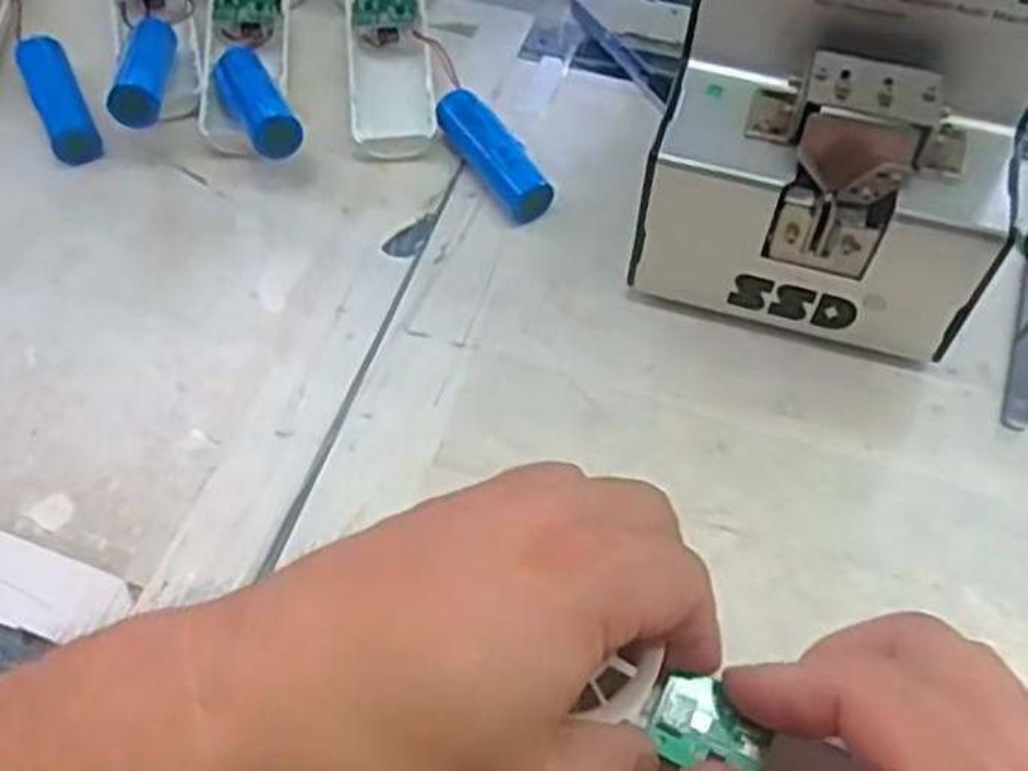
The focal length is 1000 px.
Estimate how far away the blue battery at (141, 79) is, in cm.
45.6
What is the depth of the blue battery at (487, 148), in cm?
45.6
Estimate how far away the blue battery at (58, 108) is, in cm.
46.3
